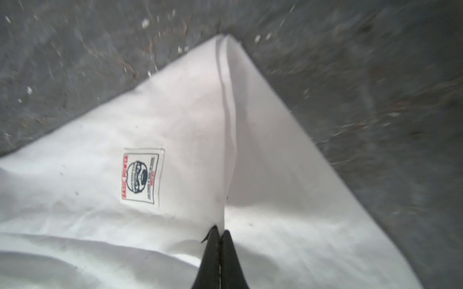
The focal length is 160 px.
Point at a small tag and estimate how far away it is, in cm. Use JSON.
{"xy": [142, 160], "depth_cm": 12.5}
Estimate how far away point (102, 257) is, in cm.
13.4
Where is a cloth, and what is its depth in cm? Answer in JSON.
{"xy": [106, 219], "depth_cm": 13.2}
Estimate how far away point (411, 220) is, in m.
0.10
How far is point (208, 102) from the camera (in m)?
0.12
